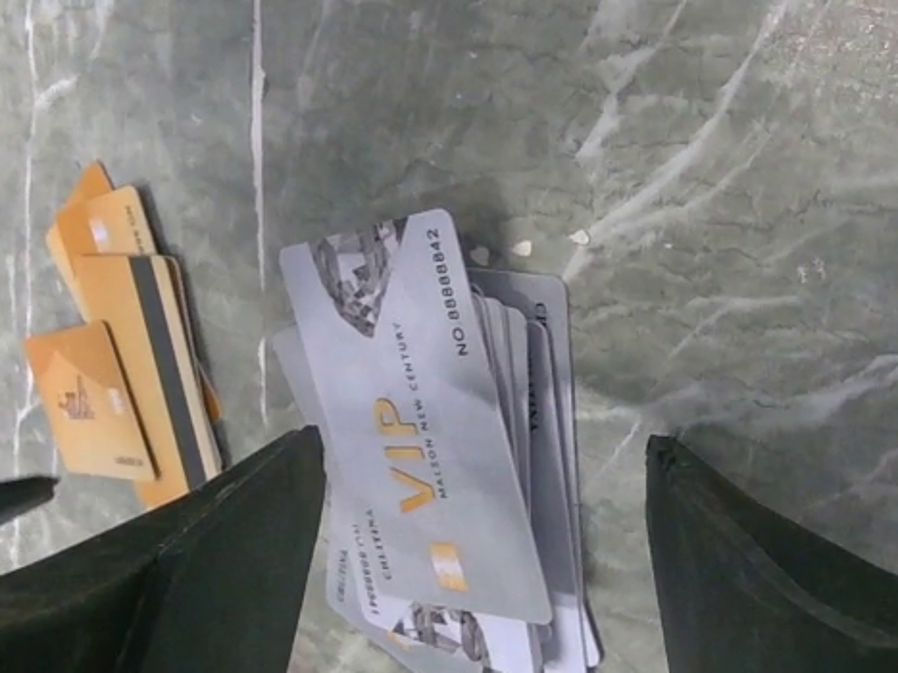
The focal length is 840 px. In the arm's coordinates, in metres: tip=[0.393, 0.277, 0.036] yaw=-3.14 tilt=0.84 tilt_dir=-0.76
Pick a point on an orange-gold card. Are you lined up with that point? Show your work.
Orange-gold card: pixel (74, 364)
Where the gripper would land if lowered vertically: (533, 422)
Gap right in the picture ≈ -0.196 m
Gap up in the picture ≈ -0.033 m, ignoring height (the point only appears above the landing spot because of the viewpoint)
Picture right, in the arm's axes = (cos(yaw), sin(yaw)) = (cos(-3.14), sin(-3.14)) = (-1.000, -0.002)
Picture up, in the arm's axes = (-sin(yaw), cos(yaw)) = (0.002, -1.000)
Move = gap right × picture right + gap up × picture up = -0.196 × (-1.000, -0.002) + (-0.033) × (0.002, -1.000) = (0.196, 0.033) m
Target = tip + move = (0.393, 0.277) + (0.196, 0.033) = (0.589, 0.310) m
Length of the move = √(0.196² + 0.033²) = 0.199 m
Lined up (within 0.02 m)? 0.199 ≥ 0.02, so no
